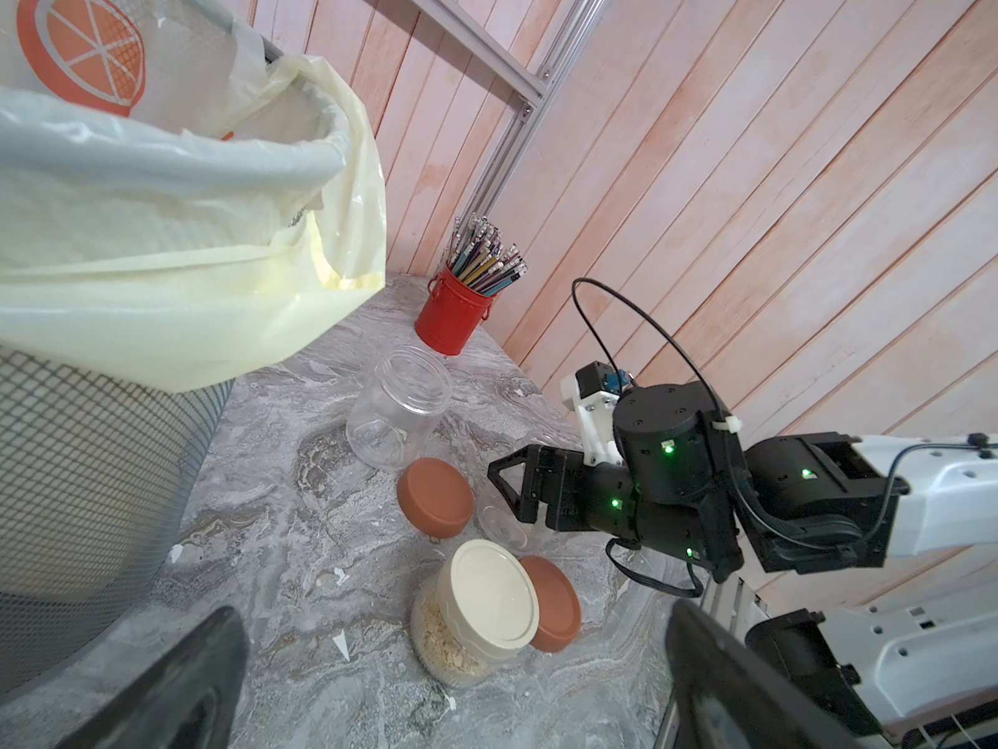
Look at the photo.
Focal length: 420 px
Prompt: quick check: the jar at pixel (400, 404) left or right of the tool tip
Response: left

Prompt: The jar at pixel (400, 404) — how far ahead of the fingertips along the approach axis?
Response: 26.6 cm

Prompt: What forward distance along the gripper's pointing direction separates the fingertips from the terracotta lid at pixel (433, 490)?
Response: 27.5 cm

Prompt: How far do the fingertips need to slide left or right to match up with the terracotta lid at pixel (433, 490)?
Response: 2.5 cm left

